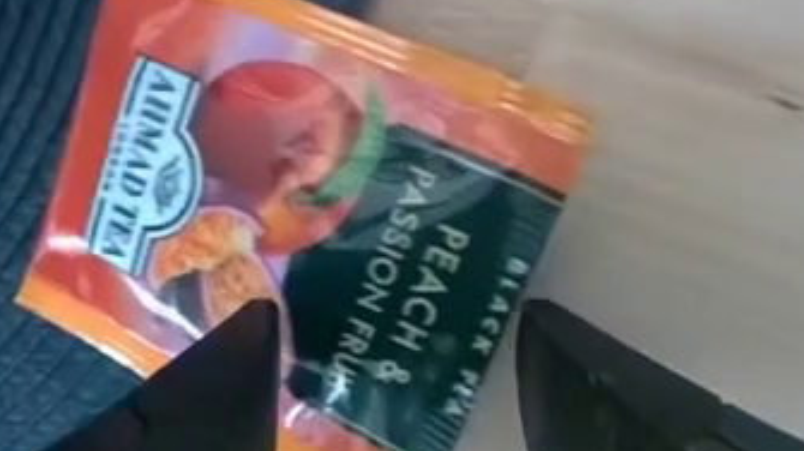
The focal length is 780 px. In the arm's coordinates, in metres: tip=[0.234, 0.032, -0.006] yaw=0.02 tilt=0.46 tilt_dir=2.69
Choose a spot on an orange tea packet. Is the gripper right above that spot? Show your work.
Orange tea packet: at (320, 169)
Spot straight below the gripper: (413, 337)
Error right in the image: about -0.011 m
Error up in the image: about 0.024 m
Image right, in the arm's axes = (cos(yaw), sin(yaw)) = (cos(0.02), sin(0.02)) = (1.000, 0.020)
Image up, in the arm's axes = (-sin(yaw), cos(yaw)) = (-0.020, 1.000)
Move = error right * image right + error up * image up = -0.011 * (1.000, 0.020) + 0.024 * (-0.020, 1.000) = (-0.011, 0.024) m
New position = tip + move = (0.234, 0.032) + (-0.011, 0.024) = (0.223, 0.056) m
Length of the move = sqrt((-0.011)^2 + 0.024^2) = 0.026 m
Lined up (within 0.02 m)? 0.026 >= 0.02, so no
